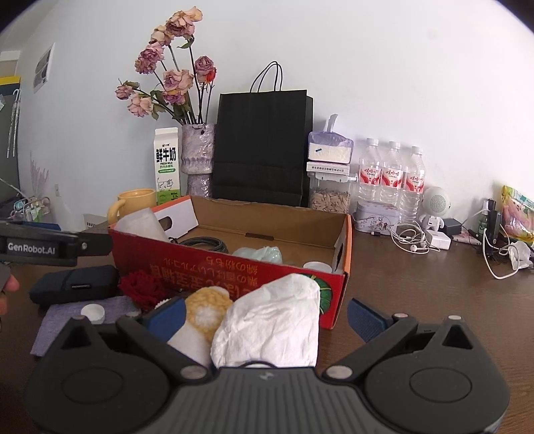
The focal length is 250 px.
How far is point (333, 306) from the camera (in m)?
0.24
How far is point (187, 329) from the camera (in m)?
0.17
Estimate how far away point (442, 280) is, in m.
0.35
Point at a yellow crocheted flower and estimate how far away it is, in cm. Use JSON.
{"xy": [209, 307], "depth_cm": 19.2}
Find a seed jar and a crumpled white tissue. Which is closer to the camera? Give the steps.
Seed jar: at (329, 196), depth ~ 57.5 cm
Crumpled white tissue: at (277, 327), depth ~ 17.2 cm
Depths: 17.2 < 57.5
Closer to the camera: crumpled white tissue
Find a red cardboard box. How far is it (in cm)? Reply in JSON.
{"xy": [214, 270], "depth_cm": 26.5}
